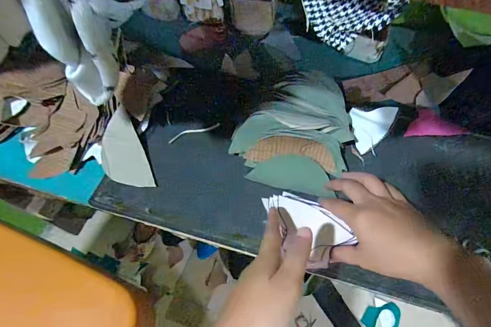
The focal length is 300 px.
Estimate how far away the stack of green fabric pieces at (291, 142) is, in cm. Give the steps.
Endpoints: (301, 71), (301, 193)
True size ≈ 15.1 cm
Apparent size = 193 - 71 = 122 px
Depth = focal length × true size / apparent size = 300 × 15.1 / 122 = 37.1 cm
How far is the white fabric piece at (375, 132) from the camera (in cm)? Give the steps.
Endpoints: (349, 112), (398, 112)
True size ≈ 6.6 cm
Apparent size = 398 - 349 = 49 px
Depth = focal length × true size / apparent size = 300 × 6.6 / 49 = 40.4 cm
